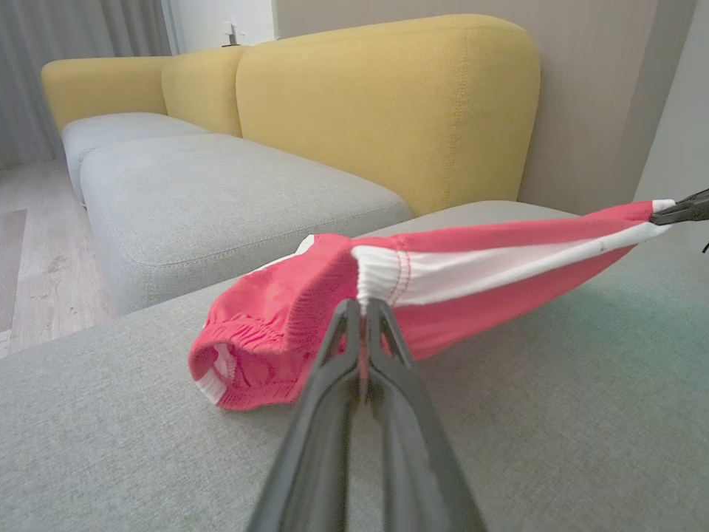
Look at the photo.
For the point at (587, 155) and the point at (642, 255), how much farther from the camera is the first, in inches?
Around 14.5 in deeper.
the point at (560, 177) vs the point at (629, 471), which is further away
The point at (560, 177) is the more distant one.
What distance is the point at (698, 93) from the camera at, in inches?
Roughly 31.7 in from the viewpoint.
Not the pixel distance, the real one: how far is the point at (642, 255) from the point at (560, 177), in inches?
19.4 in
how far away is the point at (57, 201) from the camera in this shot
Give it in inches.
Approximately 71.9 in.
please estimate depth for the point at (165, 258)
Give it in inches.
That's 21.0 in.
